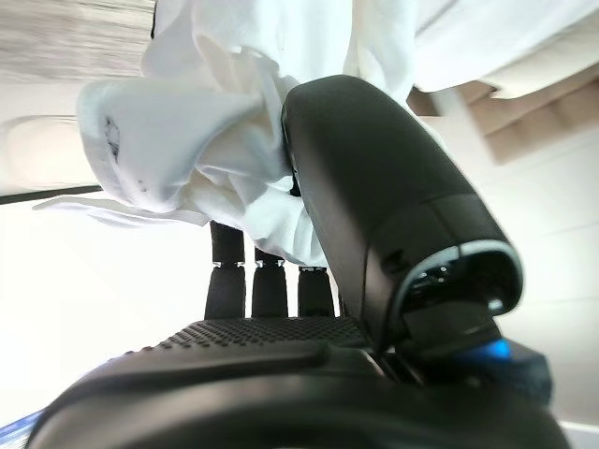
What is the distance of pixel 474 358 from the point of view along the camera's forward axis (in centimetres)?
4.5

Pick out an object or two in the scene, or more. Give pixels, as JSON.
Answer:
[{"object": "white cloth", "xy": [216, 130]}]
